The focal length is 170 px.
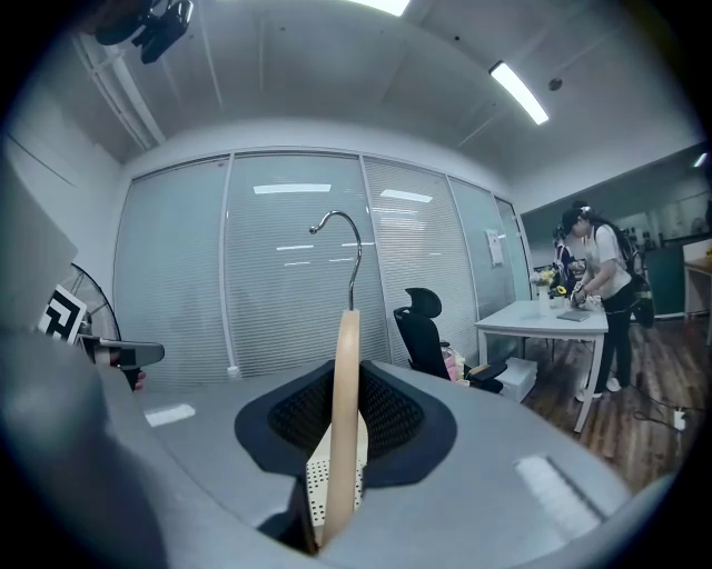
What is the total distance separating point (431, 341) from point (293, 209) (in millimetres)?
1157

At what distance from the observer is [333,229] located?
113.4 cm

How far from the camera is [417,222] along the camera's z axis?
1350mm

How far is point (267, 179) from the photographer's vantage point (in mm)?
1037

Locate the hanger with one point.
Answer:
(346, 423)

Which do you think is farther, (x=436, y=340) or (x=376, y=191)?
(x=376, y=191)

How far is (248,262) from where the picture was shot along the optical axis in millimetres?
954

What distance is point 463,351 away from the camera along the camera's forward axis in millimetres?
1361

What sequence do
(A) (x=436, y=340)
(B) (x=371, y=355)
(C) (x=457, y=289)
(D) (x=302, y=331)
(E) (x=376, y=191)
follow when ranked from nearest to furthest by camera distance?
(A) (x=436, y=340) → (D) (x=302, y=331) → (B) (x=371, y=355) → (E) (x=376, y=191) → (C) (x=457, y=289)

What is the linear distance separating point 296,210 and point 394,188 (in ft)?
2.80

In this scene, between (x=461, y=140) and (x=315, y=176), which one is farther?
(x=461, y=140)

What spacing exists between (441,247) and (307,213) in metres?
1.16

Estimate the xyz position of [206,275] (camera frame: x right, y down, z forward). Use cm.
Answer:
(-93.6, -4.0, 86.4)

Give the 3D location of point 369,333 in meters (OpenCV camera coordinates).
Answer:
(0.110, 0.364, 1.125)

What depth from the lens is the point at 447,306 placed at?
134.8 cm

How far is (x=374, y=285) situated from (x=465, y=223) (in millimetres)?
1287

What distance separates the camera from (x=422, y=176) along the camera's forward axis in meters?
1.46

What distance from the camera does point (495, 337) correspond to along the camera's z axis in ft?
5.03
